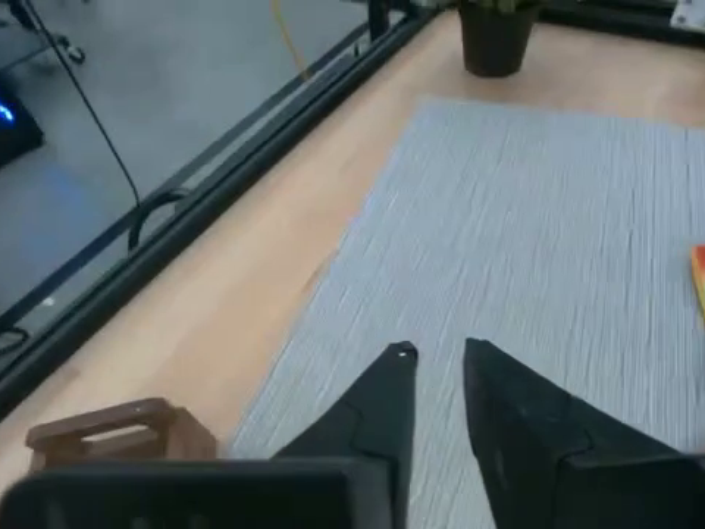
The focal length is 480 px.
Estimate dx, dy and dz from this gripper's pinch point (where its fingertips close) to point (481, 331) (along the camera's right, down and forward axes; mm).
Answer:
(70, 26, 213)

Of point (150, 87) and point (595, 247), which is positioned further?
point (150, 87)

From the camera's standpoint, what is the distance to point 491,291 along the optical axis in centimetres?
34.1

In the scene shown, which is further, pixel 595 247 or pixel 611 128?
pixel 611 128

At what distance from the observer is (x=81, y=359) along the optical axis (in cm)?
34.8

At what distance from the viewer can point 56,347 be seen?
1.116ft

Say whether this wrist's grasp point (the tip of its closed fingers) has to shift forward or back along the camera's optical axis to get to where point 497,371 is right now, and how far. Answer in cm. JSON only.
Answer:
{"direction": "back", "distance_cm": 2.3}

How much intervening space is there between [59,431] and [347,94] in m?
0.414

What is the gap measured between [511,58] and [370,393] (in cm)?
52.4

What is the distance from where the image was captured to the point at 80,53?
8.441 feet

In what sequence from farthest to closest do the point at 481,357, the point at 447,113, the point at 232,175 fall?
the point at 447,113 > the point at 232,175 > the point at 481,357

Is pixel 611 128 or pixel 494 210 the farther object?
pixel 611 128

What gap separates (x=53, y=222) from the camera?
1.759m

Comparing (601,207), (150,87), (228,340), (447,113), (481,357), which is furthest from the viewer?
(150,87)

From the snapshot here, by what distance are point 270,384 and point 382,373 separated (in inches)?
9.65

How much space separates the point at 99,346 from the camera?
13.91 inches

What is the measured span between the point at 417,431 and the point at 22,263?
5.783ft

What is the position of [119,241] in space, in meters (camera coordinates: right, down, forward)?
(-0.775, -0.076, 1.652)

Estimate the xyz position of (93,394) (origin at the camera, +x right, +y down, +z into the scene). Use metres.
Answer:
(-0.172, 0.087, 0.328)

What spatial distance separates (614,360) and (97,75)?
2.783 metres

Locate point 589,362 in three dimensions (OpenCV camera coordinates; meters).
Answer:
(0.154, 0.063, 0.296)

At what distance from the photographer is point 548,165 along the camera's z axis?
0.422m

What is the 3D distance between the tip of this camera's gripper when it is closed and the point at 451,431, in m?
0.194

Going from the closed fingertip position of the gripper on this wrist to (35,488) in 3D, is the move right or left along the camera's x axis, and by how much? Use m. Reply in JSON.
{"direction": "left", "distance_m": 0.043}

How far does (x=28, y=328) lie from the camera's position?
1.443 metres

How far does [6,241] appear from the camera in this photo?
1722mm

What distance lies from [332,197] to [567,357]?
23.5 cm
